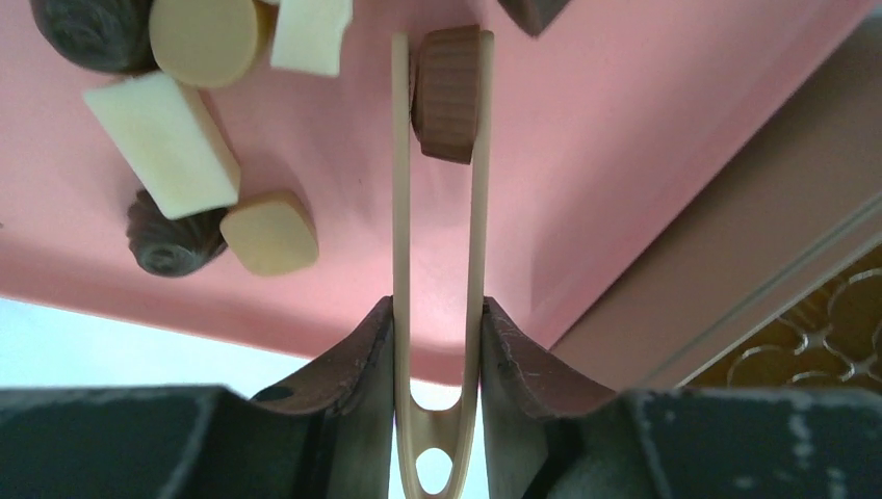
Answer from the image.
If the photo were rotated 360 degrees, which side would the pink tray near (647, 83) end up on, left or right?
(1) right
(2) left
1
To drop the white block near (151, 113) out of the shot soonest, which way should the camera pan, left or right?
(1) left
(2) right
2
